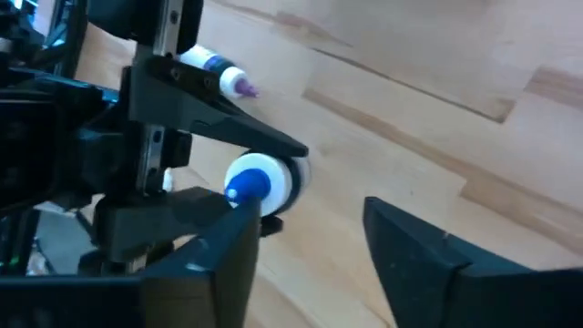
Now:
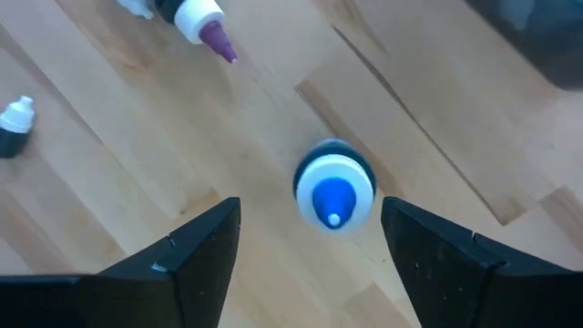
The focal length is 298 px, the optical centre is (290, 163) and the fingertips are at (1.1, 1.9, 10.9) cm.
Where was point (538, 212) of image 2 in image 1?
[529, 98]
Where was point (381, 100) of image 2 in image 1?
[361, 77]
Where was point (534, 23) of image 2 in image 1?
out of view
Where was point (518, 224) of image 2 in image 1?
[515, 116]
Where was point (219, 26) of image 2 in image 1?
[243, 80]
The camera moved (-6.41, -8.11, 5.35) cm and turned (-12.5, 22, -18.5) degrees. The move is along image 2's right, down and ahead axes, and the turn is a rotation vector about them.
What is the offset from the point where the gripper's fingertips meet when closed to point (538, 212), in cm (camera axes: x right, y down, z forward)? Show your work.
Match in image 1: (529, 98)
Lens distortion: small
With the camera's turn undone = (529, 98) rotated by (12.5, -22, 18.5) degrees = (402, 99)
Shift in x = 402 - 538 = -136 px
Pixels from centre = 402 - 290 = 112 px
Depth = (focal length · move right - pixels from centre · move ahead) / shift = (298 · (-6.41) - 112 · 5.35) / (-136) = (-1910.18 - 599.2) / (-136) = -2509.38 / (-136) = 18.5 cm
Right of the camera ≈ 15.7 cm
Down from the camera ≈ 3.1 cm
From the fingertips = (right, down, depth) - fingertips = (15.7, 3.1, 18.5) - (1.1, 1.9, 10.9) = (14.6, 1.2, 7.6) cm
Between the fingers? no
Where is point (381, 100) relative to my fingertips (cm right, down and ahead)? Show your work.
Match in image 1: (361, 77)
Lens distortion: small
With the camera's turn undone = (361, 77) rotated by (12.5, -22, 18.5) degrees = (283, 16)
Shift in x = 283 - 381 = -98 px
Pixels from centre = 283 - 290 = -7 px
Depth = (focal length · move right - pixels from centre · move ahead) / shift = (298 · (-6.41) - (-7) · 5.35) / (-98) = (-1910.18 - (-37.45)) / (-98) = -1872.73 / (-98) = 19.1 cm
Right of the camera = (x - centre x) · depth / focal length = (381 - 290) · 19.1 / 298 = 5.8 cm
Down from the camera = (y - centre y) · depth / focal length = (100 - 163) · 19.1 / 298 = -4.0 cm
From the fingertips = (right, down, depth) - fingertips = (5.8, -4.0, 19.1) - (1.1, 1.9, 10.9) = (4.7, -5.9, 8.2) cm
Between the fingers? no
